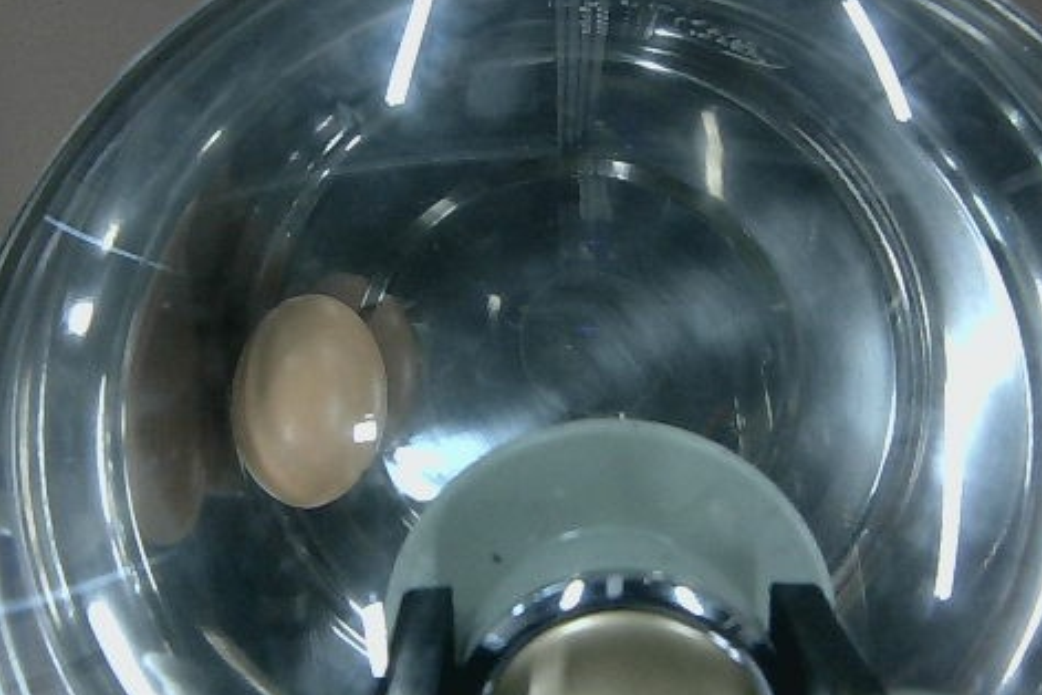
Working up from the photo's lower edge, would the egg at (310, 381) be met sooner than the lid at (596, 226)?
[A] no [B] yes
[B]
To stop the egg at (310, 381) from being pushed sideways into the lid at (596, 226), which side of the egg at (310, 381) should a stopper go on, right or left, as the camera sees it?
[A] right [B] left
[A]
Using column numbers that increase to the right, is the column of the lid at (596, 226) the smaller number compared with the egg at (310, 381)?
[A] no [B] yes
[A]
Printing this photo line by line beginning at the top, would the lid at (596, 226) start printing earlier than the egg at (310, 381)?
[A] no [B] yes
[B]
